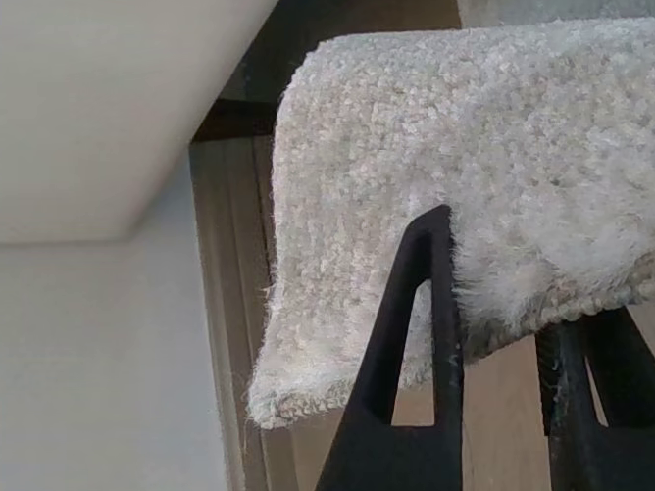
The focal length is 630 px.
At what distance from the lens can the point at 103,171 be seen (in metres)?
0.507

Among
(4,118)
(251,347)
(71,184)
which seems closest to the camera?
(4,118)

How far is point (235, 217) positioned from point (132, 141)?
0.293 metres

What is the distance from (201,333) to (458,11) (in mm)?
443

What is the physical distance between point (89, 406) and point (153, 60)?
1.317 ft

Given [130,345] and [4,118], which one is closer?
[4,118]

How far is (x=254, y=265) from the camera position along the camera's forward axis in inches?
29.32

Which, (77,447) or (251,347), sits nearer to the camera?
(77,447)

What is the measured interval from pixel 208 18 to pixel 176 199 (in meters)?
0.430

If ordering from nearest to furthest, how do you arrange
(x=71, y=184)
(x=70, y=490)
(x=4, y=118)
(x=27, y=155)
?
(x=4, y=118) → (x=27, y=155) → (x=71, y=184) → (x=70, y=490)

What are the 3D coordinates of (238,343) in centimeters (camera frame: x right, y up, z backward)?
(-9.3, -10.7, -71.7)

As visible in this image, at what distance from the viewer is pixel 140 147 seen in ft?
1.550

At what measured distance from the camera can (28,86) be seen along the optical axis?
38.3cm

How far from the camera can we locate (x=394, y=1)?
50.1 centimetres

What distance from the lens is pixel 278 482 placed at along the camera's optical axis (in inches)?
27.10

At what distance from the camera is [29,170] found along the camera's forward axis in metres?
0.490

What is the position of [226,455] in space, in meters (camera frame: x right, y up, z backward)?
(-0.101, -0.220, -0.686)

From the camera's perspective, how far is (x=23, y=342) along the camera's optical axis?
0.645 metres

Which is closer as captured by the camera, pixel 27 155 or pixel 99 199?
pixel 27 155

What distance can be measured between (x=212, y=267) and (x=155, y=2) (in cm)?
43.8

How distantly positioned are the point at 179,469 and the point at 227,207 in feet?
0.933

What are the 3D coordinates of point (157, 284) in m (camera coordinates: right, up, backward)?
(-0.174, -0.042, -0.710)

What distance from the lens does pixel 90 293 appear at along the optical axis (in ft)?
2.233
